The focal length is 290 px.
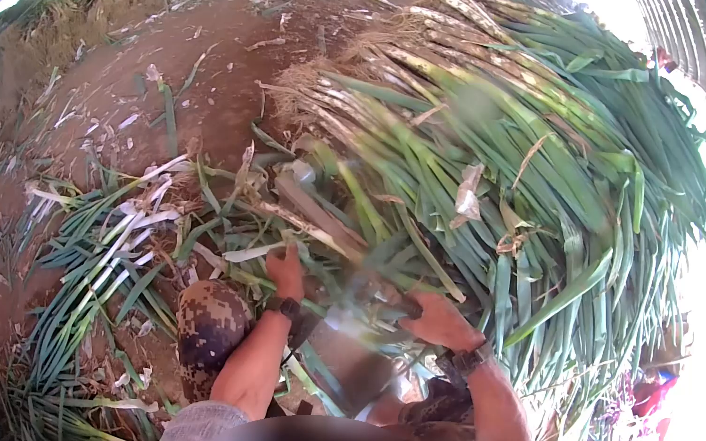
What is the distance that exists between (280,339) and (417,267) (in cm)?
32.4

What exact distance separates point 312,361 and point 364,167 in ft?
1.892

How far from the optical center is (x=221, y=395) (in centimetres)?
29.1

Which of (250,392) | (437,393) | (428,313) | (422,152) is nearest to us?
(250,392)

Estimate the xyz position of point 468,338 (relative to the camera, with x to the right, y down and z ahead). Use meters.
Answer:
(0.173, 0.173, 0.382)

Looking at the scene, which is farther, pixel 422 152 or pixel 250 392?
pixel 422 152

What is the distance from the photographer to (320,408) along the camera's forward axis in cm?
72.9

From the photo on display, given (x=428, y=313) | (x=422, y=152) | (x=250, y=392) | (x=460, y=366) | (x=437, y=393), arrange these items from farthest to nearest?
(x=437, y=393) → (x=422, y=152) → (x=428, y=313) → (x=460, y=366) → (x=250, y=392)

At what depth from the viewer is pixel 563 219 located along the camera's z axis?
35.7cm

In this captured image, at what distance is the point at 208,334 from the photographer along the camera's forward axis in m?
0.340

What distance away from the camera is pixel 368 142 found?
23.69 inches

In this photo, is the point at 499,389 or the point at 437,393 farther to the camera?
the point at 437,393

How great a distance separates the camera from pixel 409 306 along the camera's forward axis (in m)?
0.449

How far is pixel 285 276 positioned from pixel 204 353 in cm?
21.5

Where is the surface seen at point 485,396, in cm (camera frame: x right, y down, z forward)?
(18.8, 24.6, 32.4)

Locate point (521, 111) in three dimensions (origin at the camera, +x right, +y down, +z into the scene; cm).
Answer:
(28.5, -19.1, 40.8)

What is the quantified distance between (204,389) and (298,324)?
204mm

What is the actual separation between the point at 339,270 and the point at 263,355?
523 mm

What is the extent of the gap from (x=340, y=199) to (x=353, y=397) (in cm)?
64.6

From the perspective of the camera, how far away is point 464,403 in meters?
0.383

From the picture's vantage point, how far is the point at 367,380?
0.774 meters

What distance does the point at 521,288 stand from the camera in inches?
17.36

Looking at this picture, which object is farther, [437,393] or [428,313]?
[437,393]
